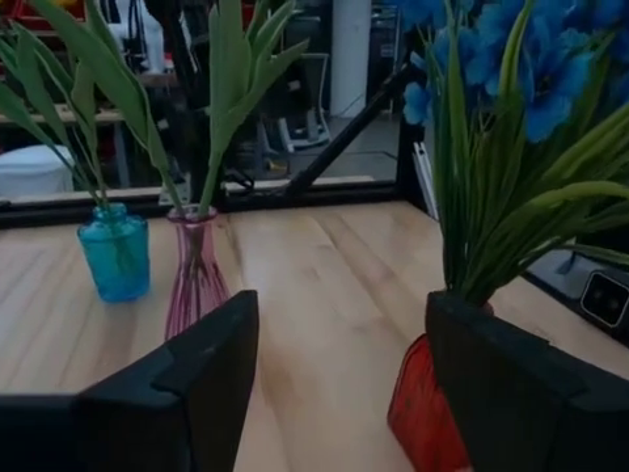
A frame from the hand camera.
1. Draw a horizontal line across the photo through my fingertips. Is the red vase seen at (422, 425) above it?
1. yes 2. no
2. no
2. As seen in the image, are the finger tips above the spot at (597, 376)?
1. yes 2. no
1. yes
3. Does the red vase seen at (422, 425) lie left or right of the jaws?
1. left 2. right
2. right
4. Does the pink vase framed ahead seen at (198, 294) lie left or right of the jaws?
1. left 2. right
1. left
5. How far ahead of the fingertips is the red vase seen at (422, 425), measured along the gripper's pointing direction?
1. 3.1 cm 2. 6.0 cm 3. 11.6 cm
3. 11.6 cm
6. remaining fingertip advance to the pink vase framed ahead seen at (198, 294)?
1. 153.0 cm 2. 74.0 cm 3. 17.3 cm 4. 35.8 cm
3. 17.3 cm
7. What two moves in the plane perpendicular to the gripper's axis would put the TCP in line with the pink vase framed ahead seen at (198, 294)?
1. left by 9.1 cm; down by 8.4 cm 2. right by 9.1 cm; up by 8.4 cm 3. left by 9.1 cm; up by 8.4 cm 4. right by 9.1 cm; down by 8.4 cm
1. left by 9.1 cm; down by 8.4 cm
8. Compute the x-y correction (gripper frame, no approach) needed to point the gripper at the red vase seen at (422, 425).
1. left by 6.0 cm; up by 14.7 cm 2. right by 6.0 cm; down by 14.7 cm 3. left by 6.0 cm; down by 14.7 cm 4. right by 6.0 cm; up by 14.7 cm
2. right by 6.0 cm; down by 14.7 cm
